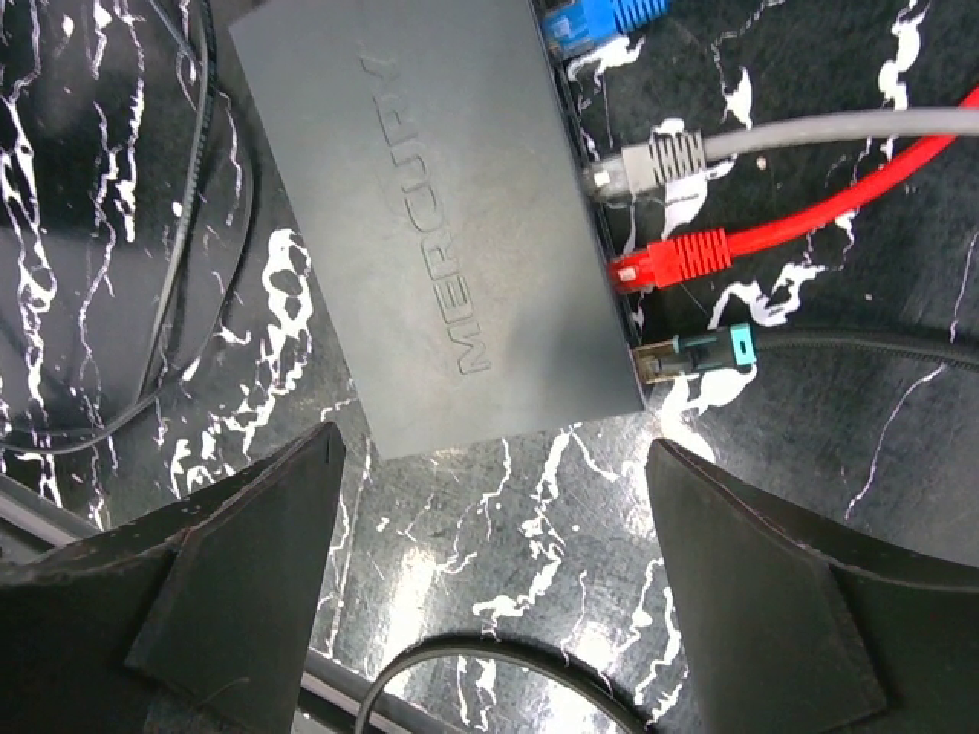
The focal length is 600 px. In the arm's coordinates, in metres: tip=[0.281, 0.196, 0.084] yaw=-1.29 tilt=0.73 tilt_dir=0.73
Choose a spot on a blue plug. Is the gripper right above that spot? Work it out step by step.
Blue plug: at (572, 29)
Going straight down, the gripper lands at: (545, 402)
Error right in the picture ≈ 0.007 m
Error up in the picture ≈ 0.109 m
Picture right, in the arm's axes = (cos(yaw), sin(yaw)) = (cos(-1.29), sin(-1.29)) = (0.277, -0.961)
Picture up, in the arm's axes = (-sin(yaw), cos(yaw)) = (0.961, 0.277)
Move = error right · picture right + error up · picture up = 0.007 · (0.277, -0.961) + 0.109 · (0.961, 0.277) = (0.107, 0.023) m
New position = tip + move = (0.281, 0.196) + (0.107, 0.023) = (0.388, 0.219) m
Distance to move = √(0.107² + 0.023²) = 0.109 m
Lined up (within 0.02 m)? 0.109 ≥ 0.02, so no
